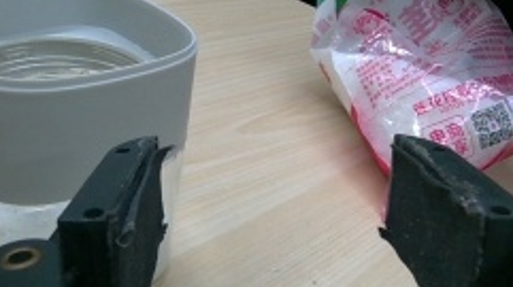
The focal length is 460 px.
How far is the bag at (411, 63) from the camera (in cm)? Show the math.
Real size ≈ 11.6 cm
Edges: (348, 111), (493, 2)
Size in the image = sqrt((493 - 348)^2 + (111 - 2)^2) = 181 px
Distance = focal length * real size / size in the image = 460 * 11.6 / 181 = 29.5 cm
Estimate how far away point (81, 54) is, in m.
0.165
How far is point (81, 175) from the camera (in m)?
0.124
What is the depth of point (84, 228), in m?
0.070
